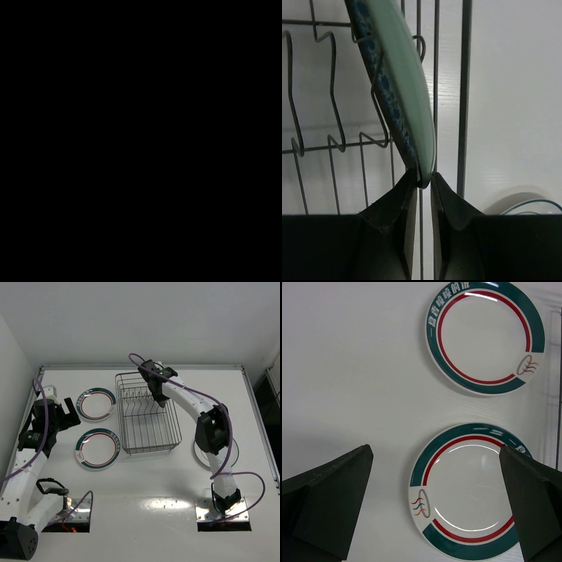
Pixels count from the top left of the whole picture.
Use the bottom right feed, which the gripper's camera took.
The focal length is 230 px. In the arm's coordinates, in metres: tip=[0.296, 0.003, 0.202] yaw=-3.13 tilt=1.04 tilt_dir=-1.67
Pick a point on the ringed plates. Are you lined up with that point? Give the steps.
Ringed plates: at (466, 490)
Where the gripper would land if lowered straight down: (417, 455)
Offset right in the picture ≈ 0.073 m
Offset up in the picture ≈ -0.053 m
Picture right, in the arm's axes = (cos(yaw), sin(yaw)) = (cos(-3.13), sin(-3.13)) = (-1.000, -0.012)
Picture up, in the arm's axes = (-sin(yaw), cos(yaw)) = (0.012, -1.000)
Move = offset right · picture right + offset up · picture up = 0.073 · (-1.000, -0.012) + (-0.053) · (0.012, -1.000) = (-0.074, 0.052) m
Target = tip + move = (0.296, 0.003) + (-0.074, 0.052) = (0.222, 0.055) m
Length of the move = √((-0.074)² + 0.052²) = 0.090 m
Lined up (within 0.02 m)? 0.090 ≥ 0.02, so no
